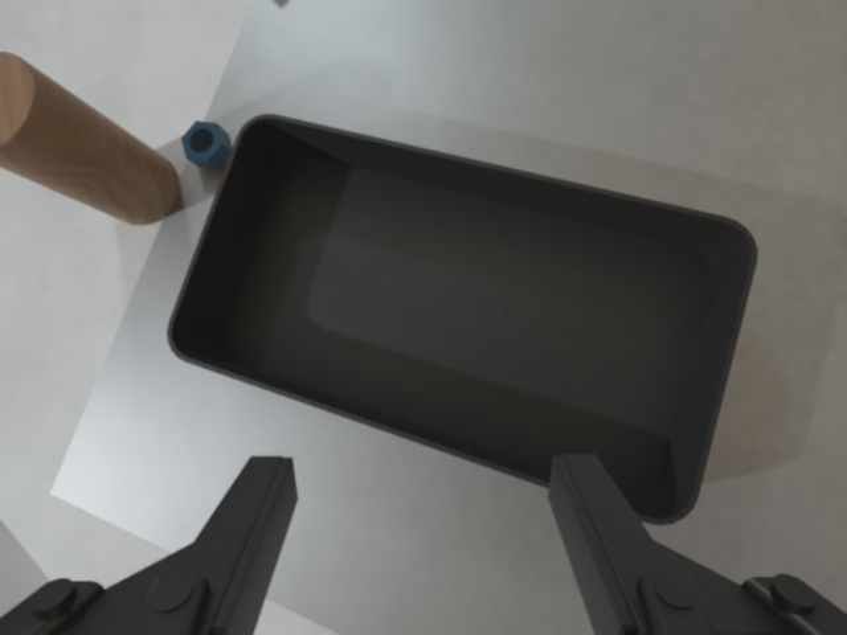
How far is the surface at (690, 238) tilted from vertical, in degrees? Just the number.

0

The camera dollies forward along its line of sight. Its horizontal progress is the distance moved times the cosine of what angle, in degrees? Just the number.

78

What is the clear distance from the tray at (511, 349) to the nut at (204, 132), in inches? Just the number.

0.9

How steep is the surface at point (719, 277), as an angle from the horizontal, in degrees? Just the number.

90

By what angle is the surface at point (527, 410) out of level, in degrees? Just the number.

0

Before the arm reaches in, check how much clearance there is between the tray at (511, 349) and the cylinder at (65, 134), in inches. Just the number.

1.7

